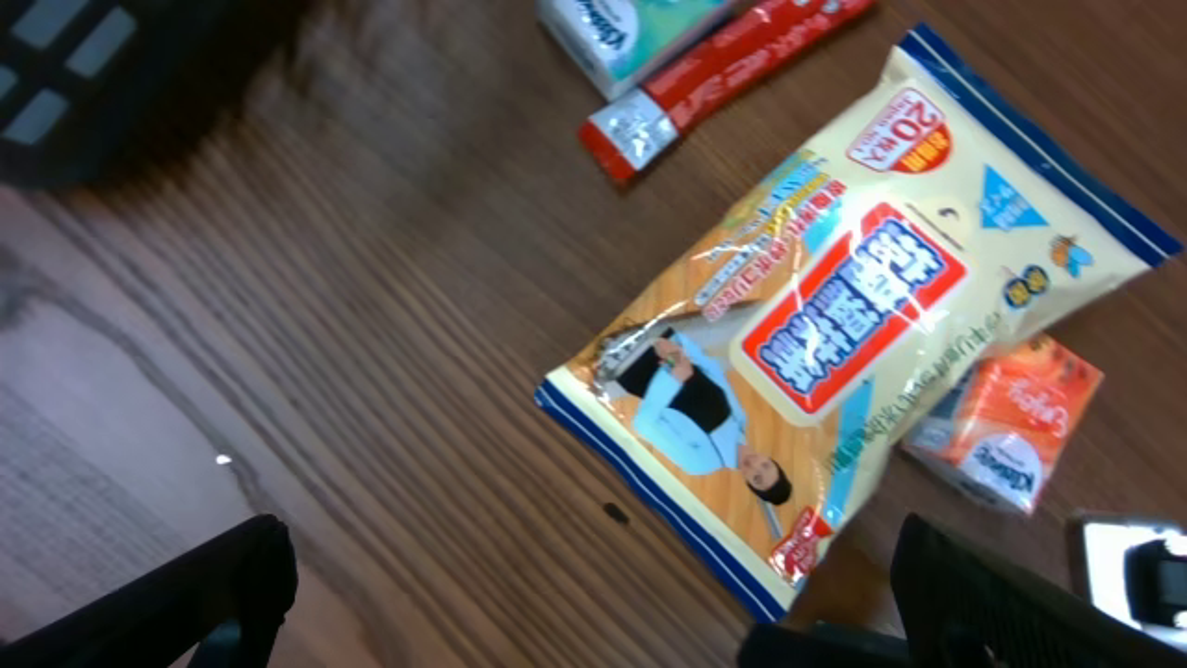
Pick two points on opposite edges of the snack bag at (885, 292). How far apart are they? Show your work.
Physical size ~ 21.9 cm
Edge pixels: (656, 509), (1047, 139)
Size in the image = sqrt((1047 - 656)**2 + (509 - 139)**2) = 538 px
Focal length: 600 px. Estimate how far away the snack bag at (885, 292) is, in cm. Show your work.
Depth = focal length * physical size / size in the image = 600 * 21.9 / 538 = 24.4 cm
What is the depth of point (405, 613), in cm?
25.6
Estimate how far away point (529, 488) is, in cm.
26.2
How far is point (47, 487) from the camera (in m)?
0.245
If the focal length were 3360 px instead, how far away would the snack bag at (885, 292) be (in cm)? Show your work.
Depth = focal length * physical size / size in the image = 3360 * 21.9 / 538 = 136.8 cm
